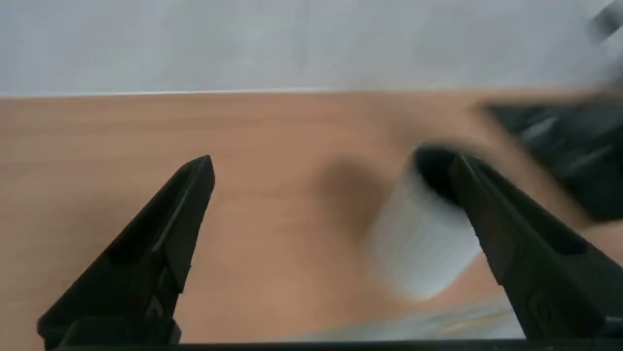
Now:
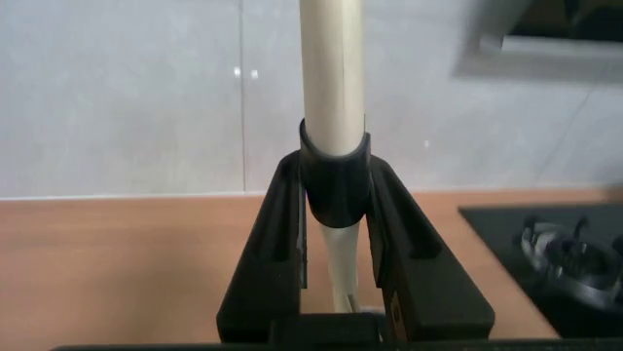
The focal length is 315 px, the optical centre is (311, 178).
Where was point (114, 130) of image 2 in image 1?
[190, 38]
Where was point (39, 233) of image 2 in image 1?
[145, 131]
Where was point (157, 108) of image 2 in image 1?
[229, 16]
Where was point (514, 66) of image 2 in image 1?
out of view
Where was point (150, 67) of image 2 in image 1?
out of view
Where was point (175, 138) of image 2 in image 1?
[243, 45]
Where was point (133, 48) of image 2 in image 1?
out of view
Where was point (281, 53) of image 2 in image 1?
out of view
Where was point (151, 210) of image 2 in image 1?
[228, 110]
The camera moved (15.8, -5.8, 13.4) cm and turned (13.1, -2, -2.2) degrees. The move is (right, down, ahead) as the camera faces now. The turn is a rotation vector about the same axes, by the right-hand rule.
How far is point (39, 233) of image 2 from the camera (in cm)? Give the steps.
In image 1: (145, 131)
Lens distortion: too large to triangulate
Estimated depth ≈ 54.9 cm
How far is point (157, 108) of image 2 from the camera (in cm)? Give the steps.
In image 1: (229, 16)
Lens distortion: small
Corrected for the turn = (229, 16) rotated by (-13.1, 2, 2.2) degrees = (251, 97)
Shift in x = 251 - 157 = 94 px
Pixels from centre = 251 - 311 = -60 px
Depth = (focal length · move right - pixels from centre · move ahead) / shift = (315 · 15.8 - (-60) · 13.4) / 94 = (4977 - (-804)) / 94 = 5781 / 94 = 61.5 cm
